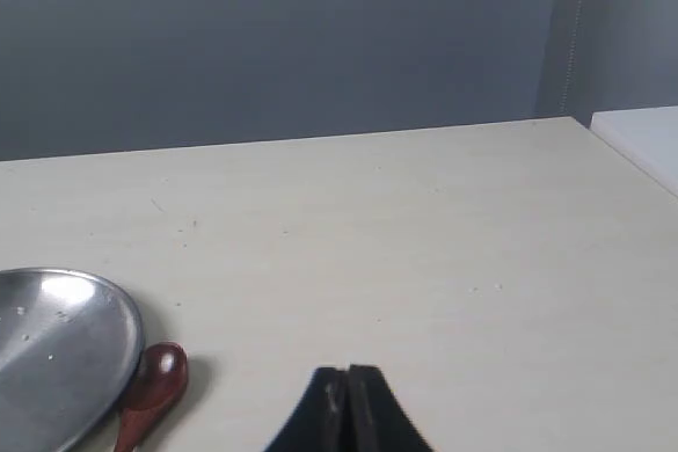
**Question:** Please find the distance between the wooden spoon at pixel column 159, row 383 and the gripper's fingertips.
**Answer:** 252 mm, roughly.

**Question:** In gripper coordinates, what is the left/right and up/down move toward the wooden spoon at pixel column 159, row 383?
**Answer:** Move 111 mm left and 118 mm down.

